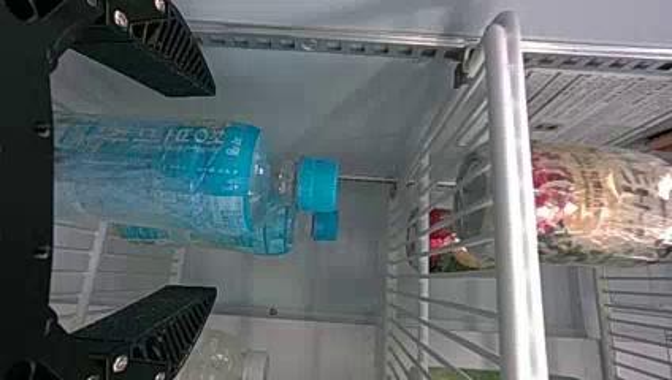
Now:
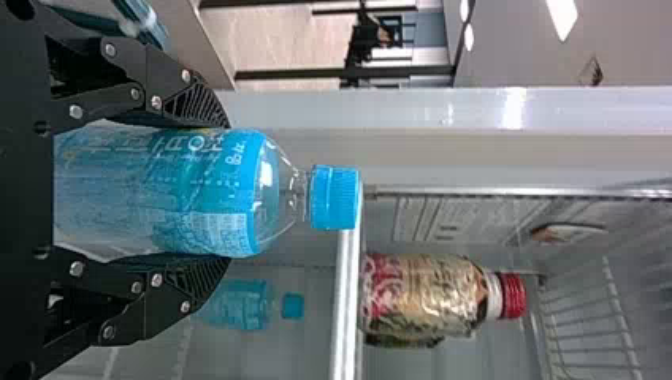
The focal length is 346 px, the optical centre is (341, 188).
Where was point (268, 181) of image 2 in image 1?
moved
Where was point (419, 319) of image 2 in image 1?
[592, 242]
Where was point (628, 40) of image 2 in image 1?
out of view
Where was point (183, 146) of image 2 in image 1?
moved
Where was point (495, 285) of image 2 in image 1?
out of view
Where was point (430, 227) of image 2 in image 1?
hidden
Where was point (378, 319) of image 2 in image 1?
hidden
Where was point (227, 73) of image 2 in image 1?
out of view
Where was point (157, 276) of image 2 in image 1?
on the gripper
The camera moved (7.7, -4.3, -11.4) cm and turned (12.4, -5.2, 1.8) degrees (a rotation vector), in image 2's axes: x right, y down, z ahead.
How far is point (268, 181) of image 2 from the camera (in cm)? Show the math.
In image 1: it moved, so can't triangulate
Depth ≈ 15.0 cm
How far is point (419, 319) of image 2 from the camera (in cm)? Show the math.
In image 1: (592, 242)
Lens distortion: small
Corrected for the turn = (592, 242) rotated by (-12.4, 5.2, -1.8) degrees = (664, 321)
Disparity in x = 664 − 419 = 245 px
Pixels from centre = 664 − 341 = 323 px
Depth = (focal length × move right − pixels from centre × move ahead) / disparity = (346 × 7.7 − 323 × (-11.4)) / 245 = (2664.2 − (-3682.2)) / 245 = 6346.4 / 245 = 25.9 cm
